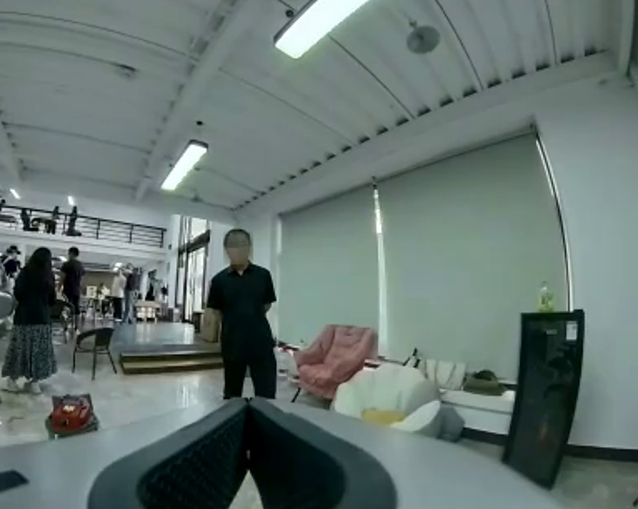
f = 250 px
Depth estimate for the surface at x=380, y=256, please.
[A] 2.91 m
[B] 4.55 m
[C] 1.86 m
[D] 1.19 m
[A]
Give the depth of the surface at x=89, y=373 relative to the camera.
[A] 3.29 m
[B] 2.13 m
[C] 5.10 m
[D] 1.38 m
[B]
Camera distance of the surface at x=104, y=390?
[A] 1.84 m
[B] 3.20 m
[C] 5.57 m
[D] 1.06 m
[A]
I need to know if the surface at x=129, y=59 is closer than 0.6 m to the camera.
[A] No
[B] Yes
[A]
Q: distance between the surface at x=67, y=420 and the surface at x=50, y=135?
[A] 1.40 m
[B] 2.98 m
[B]
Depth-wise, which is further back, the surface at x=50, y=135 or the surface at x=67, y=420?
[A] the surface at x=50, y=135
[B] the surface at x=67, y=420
[A]
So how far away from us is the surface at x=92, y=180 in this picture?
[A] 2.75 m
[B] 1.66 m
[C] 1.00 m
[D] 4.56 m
[A]
